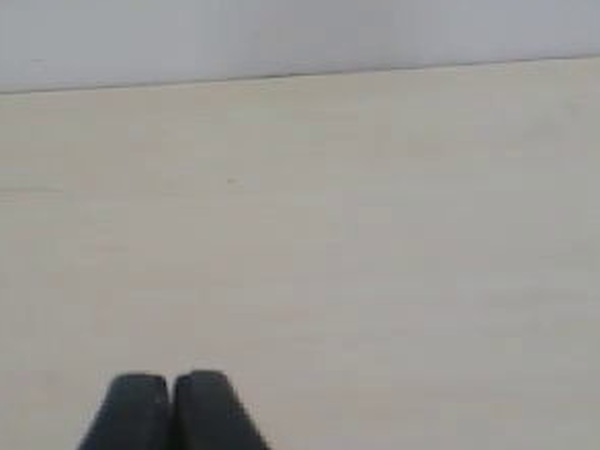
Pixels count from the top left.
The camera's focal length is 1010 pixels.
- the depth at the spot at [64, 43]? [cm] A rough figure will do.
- 65 centimeters
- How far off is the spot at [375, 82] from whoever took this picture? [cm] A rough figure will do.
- 68 centimeters
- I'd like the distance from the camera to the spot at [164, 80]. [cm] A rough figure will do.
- 68 centimeters
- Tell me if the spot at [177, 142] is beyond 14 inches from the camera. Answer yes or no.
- yes
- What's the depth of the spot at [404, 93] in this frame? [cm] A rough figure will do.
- 67 centimeters
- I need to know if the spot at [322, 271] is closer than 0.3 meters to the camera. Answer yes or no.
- no
